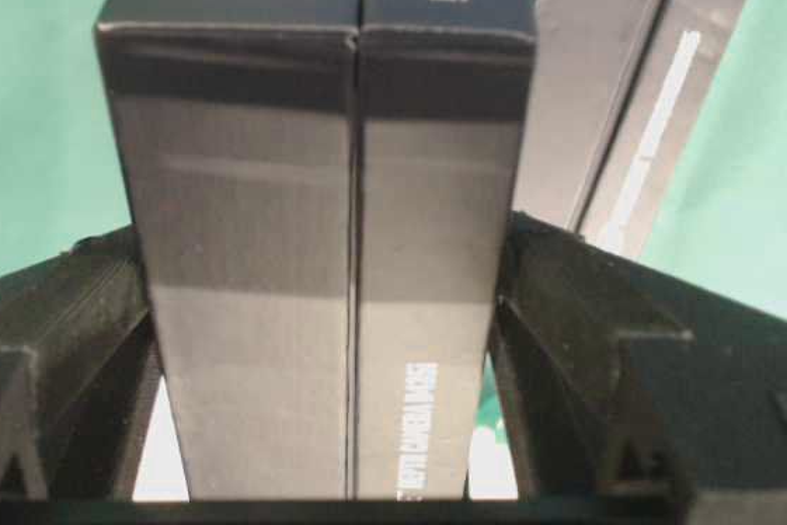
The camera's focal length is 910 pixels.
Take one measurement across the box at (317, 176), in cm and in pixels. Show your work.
Physical span: about 4.5 cm
Endpoints: (124, 176), (515, 176)
Apparent span = 515 - 124 = 391 px
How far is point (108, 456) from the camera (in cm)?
12.3
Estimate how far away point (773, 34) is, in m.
0.331
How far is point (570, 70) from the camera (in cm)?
25.4
